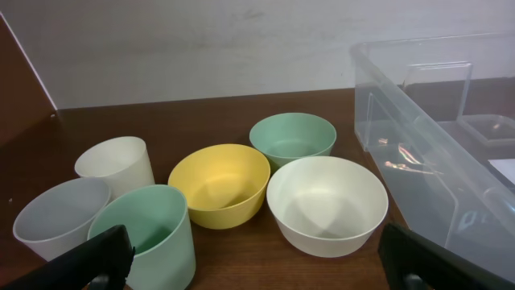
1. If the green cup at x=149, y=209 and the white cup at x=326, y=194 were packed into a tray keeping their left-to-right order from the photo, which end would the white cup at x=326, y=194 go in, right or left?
Right
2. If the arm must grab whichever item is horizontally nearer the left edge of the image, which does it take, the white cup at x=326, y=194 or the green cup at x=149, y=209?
The green cup
